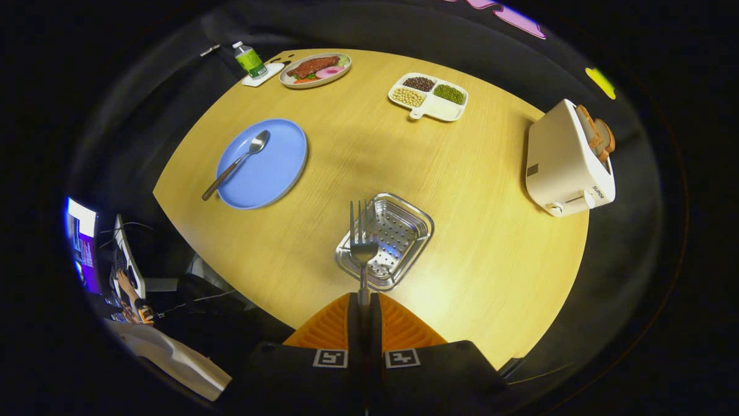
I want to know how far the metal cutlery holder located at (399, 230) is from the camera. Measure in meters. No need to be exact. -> Seen from the camera, the metal cutlery holder located at (399, 230) lies at a depth of 0.28 meters.
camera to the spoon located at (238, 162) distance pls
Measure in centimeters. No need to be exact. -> The camera sees the spoon located at (238, 162) at a depth of 33 centimeters.
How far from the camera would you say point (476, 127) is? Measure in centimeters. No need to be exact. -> In this image, the depth of point (476, 127) is roughly 34 centimeters.
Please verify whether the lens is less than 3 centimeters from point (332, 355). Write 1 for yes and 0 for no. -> 0
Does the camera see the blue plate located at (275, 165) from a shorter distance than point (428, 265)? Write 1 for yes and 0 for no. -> 0
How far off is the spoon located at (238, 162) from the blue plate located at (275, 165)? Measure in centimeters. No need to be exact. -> Measured point to point, the blue plate located at (275, 165) and the spoon located at (238, 162) are 9 centimeters apart.
